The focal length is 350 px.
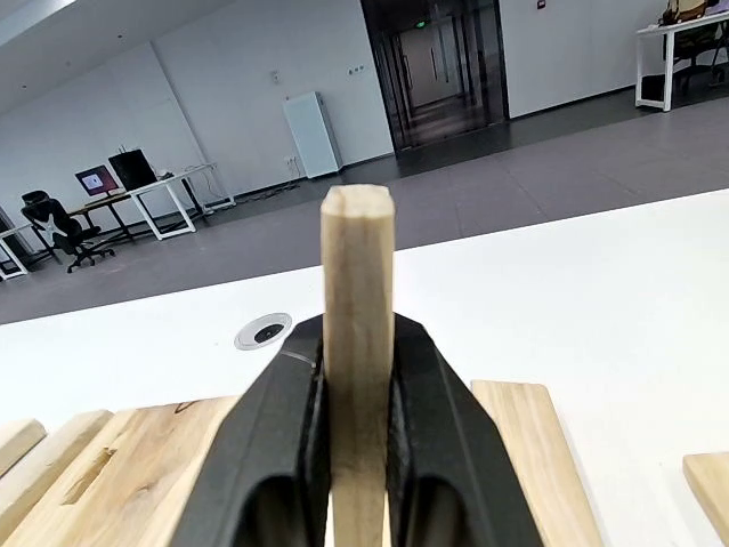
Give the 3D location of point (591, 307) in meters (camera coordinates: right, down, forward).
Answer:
(0.158, 0.024, 0.242)

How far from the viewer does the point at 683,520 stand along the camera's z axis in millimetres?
119

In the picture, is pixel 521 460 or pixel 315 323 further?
pixel 521 460

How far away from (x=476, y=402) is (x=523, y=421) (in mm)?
120

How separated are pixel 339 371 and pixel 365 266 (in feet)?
0.068

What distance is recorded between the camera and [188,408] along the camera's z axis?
0.231 metres

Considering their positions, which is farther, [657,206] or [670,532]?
[657,206]

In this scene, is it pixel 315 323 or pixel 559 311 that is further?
pixel 559 311

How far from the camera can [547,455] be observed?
0.143 metres

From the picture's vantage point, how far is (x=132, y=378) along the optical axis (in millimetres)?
330

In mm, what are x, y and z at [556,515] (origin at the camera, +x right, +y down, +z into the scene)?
(71, 89, 123)

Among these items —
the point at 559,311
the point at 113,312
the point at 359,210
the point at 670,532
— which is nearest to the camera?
the point at 359,210

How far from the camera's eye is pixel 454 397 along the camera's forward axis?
61 mm

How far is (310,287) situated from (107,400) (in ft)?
0.713

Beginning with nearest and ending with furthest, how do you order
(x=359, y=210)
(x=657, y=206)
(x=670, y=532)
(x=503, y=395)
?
1. (x=359, y=210)
2. (x=670, y=532)
3. (x=503, y=395)
4. (x=657, y=206)

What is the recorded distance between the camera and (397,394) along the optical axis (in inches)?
2.46

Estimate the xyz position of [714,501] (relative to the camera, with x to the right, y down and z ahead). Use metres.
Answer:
(0.123, 0.080, 0.114)

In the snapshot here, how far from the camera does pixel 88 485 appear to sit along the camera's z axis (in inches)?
7.70

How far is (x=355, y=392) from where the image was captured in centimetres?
6.6

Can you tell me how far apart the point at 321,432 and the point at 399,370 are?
0.019 m

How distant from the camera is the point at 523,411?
16.2 centimetres

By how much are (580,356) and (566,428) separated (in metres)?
0.058

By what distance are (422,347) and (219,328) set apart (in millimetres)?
347
